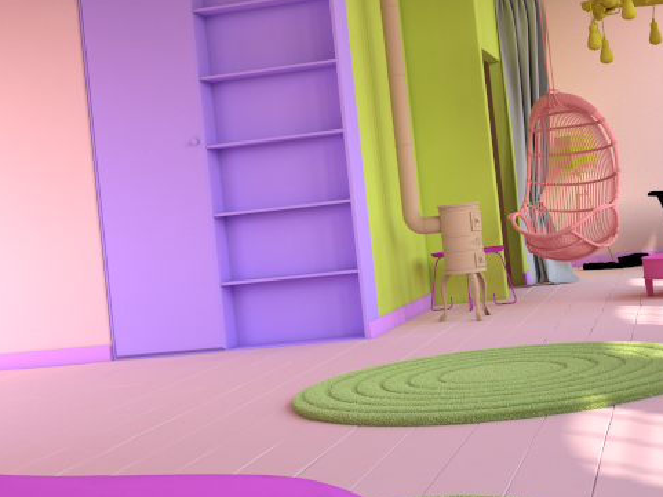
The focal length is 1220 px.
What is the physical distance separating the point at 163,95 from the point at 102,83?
18.1 inches

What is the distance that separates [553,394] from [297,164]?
396cm

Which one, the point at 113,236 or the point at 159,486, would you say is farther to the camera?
the point at 113,236

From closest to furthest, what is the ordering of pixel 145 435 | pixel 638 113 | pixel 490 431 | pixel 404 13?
1. pixel 490 431
2. pixel 145 435
3. pixel 404 13
4. pixel 638 113

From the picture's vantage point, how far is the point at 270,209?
8.27 m

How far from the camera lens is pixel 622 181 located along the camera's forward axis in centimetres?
1292

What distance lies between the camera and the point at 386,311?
867 centimetres

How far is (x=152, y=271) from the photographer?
27.9 feet

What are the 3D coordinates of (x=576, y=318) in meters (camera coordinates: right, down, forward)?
(1.60, 0.46, 7.95)

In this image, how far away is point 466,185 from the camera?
10.1 metres

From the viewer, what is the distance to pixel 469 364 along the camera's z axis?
19.5ft

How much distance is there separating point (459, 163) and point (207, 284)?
273 centimetres

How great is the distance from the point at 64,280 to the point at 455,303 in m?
3.27

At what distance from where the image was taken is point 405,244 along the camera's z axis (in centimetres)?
948

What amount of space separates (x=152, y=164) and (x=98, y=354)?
138cm

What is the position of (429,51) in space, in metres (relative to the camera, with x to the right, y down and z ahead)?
(0.82, -1.65, 10.12)

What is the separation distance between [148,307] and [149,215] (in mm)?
635

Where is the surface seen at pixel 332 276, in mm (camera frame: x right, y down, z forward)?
(11, 186, 8420)

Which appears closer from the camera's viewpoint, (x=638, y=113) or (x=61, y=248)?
(x=61, y=248)

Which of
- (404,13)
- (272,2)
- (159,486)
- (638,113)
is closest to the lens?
(159,486)

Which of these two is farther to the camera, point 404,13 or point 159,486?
point 404,13

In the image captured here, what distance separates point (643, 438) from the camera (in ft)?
13.3

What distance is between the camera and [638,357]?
5.51 meters
